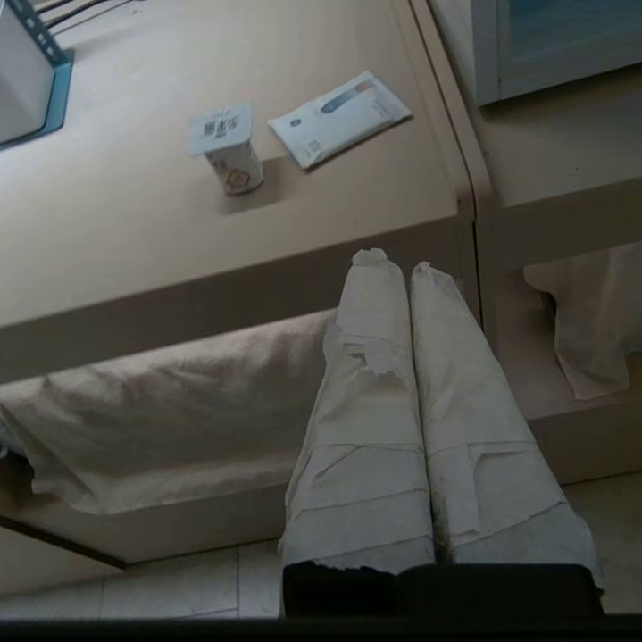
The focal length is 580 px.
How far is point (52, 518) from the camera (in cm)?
101.7
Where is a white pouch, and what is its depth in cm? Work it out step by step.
Location: (358, 109)
Opposite edges: (285, 146), (391, 92)
Apparent span = √((391 - 285)² + (146 - 92)²) = 119 px
Physical span ≈ 12.1 cm
Distance from the camera = focal length · physical span / apparent span = 580 · 12.1 / 119 = 59.0 cm
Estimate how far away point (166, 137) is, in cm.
65.2
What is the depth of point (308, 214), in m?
0.532
